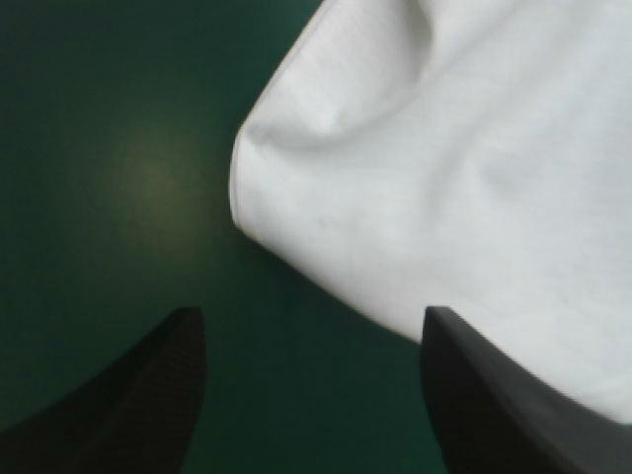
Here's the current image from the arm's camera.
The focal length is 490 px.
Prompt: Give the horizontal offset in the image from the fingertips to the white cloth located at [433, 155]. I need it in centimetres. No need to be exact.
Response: 4 cm to the right

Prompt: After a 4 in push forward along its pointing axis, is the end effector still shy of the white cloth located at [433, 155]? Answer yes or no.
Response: No

